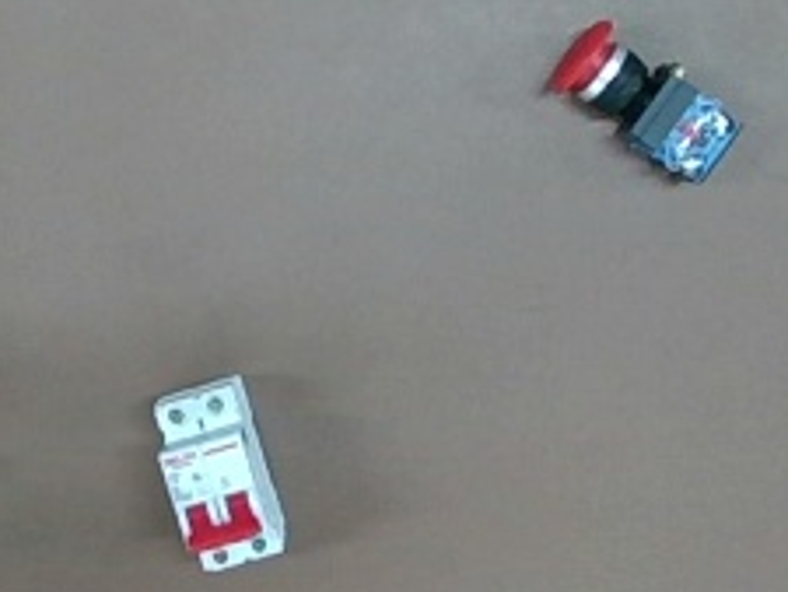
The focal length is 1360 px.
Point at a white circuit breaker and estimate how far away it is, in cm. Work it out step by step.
Position in the image: (215, 457)
Edge pixels: (192, 390), (242, 562)
Apparent size = sqrt((242 - 192)**2 + (562 - 390)**2) = 179 px
Real size ~ 7.6 cm
Distance = focal length * real size / apparent size = 1360 * 7.6 / 179 = 57.7 cm
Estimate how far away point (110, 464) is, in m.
0.628
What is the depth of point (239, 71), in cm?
61.4
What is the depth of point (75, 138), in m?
0.617
